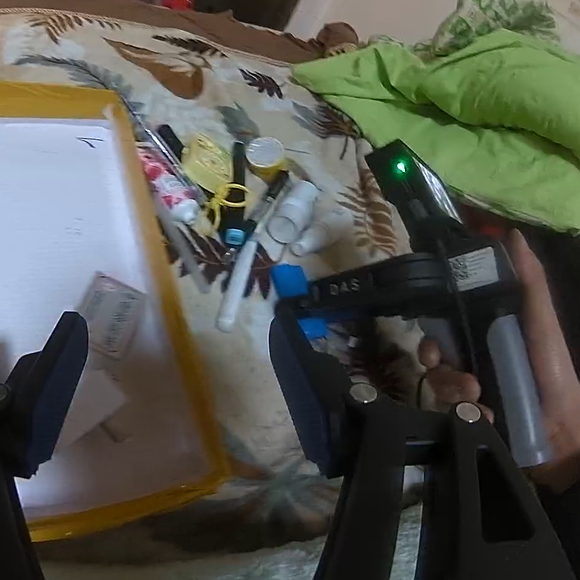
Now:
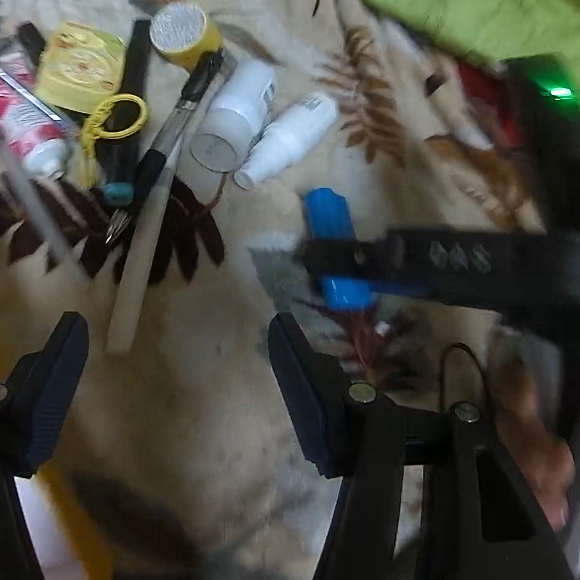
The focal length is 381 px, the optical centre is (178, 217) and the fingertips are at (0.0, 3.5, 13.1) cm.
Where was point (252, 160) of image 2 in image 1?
[303, 238]
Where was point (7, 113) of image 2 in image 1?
[160, 177]
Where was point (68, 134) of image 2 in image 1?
[199, 199]
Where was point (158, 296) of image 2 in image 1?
[248, 303]
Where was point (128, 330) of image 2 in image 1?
[231, 318]
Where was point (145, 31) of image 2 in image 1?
[242, 150]
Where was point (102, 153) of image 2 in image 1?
[223, 213]
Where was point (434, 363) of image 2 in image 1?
[414, 387]
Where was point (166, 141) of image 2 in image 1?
[257, 216]
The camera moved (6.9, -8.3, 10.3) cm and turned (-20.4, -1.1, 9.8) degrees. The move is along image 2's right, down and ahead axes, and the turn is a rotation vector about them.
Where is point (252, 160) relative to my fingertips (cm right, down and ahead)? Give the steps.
Same point in image 1: (303, 238)
Lens distortion: small
Without the rotation = (303, 238) rotated by (20.4, 1.1, -9.8) degrees = (308, 75)
Disparity in y = 75 - 160 = -85 px
Pixels from centre = 75 - 217 = -142 px
Depth = (focal length * move down - pixels from centre * move ahead) / disparity = (381 * (-8.3) - (-142) * 10.3) / (-85) = (-3162.3 - (-1462.6)) / (-85) = -1699.7 / (-85) = 20.0 cm
Right of the camera = (x - centre x) * depth / focal length = (252 - 178) * 20.0 / 381 = 3.9 cm
Down from the camera = (y - centre y) * depth / focal length = (160 - 217) * 20.0 / 381 = -3.0 cm
Offset = (right, down, depth) - fingertips = (3.9, -3.0, 20.0) - (0.0, 3.5, 13.1) = (3.9, -6.5, 6.9) cm
Would the fingertips close on that exact spot? no
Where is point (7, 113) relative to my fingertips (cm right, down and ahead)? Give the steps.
Same point in image 1: (160, 177)
Lens distortion: too large to triangulate
Depth ≈ 18.7 cm
Right of the camera ≈ -9.4 cm
Down from the camera ≈ -5.6 cm
Offset = (right, down, depth) - fingertips = (-9.4, -5.6, 18.7) - (0.0, 3.5, 13.1) = (-9.4, -9.1, 5.6) cm
Would the fingertips close on that exact spot? no
